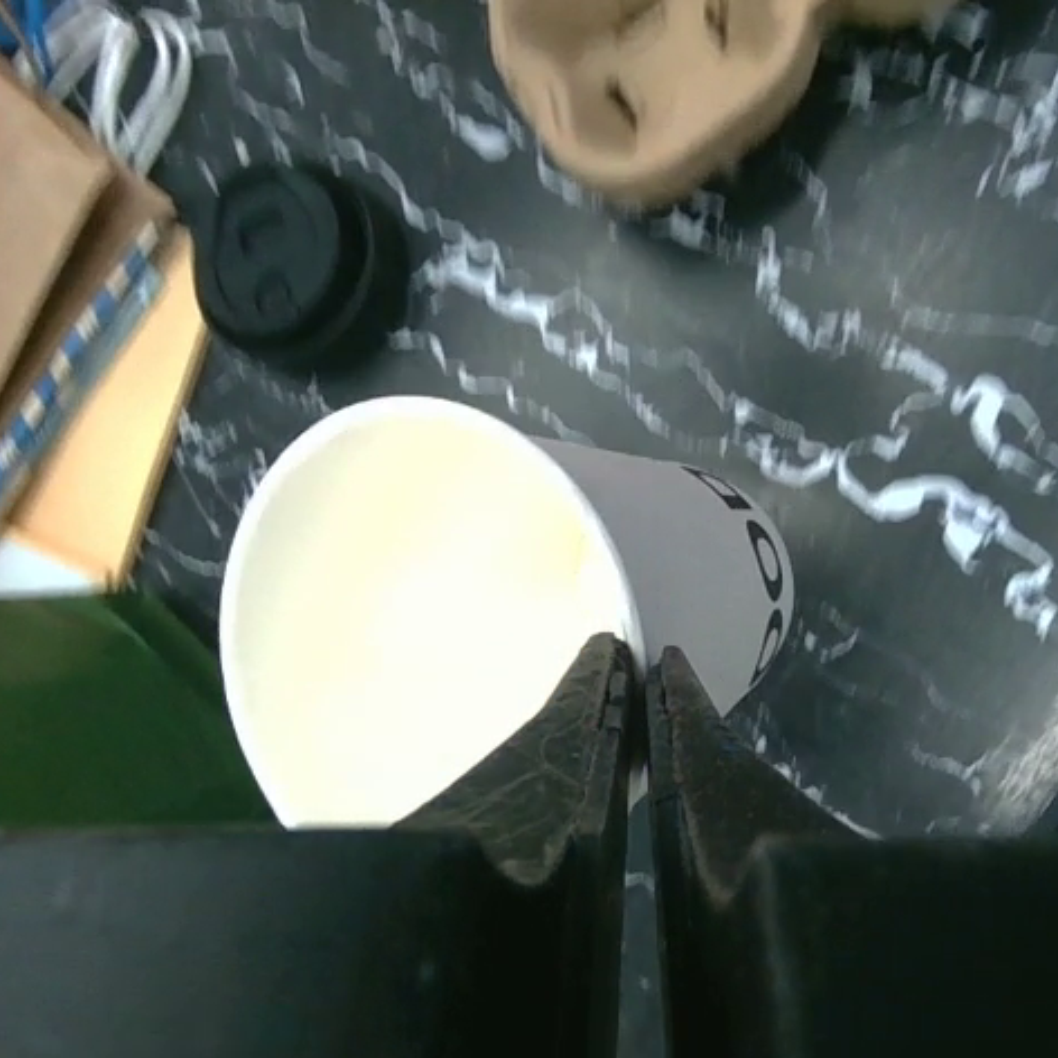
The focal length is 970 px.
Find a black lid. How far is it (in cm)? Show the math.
Pixel: (297, 240)
Opposite edges: (196, 265), (404, 265)
Apparent size = 404 - 196 = 208 px
Actual size ~ 8.6 cm
Distance = focal length * actual size / apparent size = 970 * 8.6 / 208 = 40.1 cm
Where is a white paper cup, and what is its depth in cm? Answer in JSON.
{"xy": [456, 543], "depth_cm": 18.5}
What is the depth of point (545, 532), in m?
0.189
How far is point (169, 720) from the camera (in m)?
0.359
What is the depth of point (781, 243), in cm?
38.4
